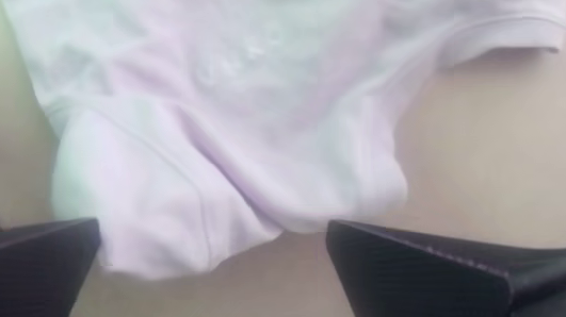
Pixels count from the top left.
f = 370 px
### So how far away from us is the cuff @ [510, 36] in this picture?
19.7 cm

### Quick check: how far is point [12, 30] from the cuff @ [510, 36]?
37.4 cm

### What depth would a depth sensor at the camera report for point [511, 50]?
20.3 cm

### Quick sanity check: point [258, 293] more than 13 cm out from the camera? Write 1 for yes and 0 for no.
1

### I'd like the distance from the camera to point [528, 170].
20.9 cm

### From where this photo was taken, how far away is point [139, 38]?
21.2 cm

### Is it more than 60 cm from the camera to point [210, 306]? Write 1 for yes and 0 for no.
0

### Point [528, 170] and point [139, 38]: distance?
27.4 cm

